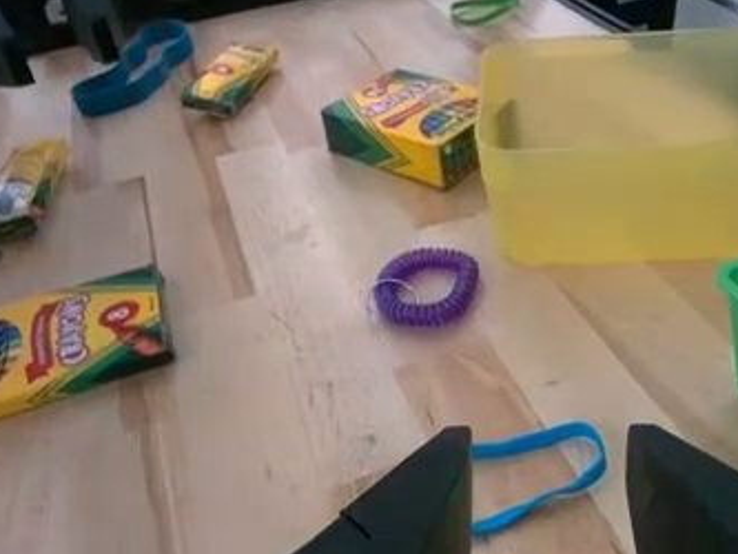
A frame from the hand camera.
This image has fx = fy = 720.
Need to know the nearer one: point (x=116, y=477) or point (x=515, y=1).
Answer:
point (x=116, y=477)
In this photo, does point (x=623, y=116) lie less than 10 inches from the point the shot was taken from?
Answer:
no
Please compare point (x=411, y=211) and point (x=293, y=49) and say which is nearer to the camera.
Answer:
point (x=411, y=211)
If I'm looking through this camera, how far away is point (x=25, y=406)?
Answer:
12.8 inches
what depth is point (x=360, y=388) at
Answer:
11.9 inches
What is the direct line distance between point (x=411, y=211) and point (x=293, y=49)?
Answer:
11.1 inches
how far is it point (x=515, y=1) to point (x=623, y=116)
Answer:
11.0 inches
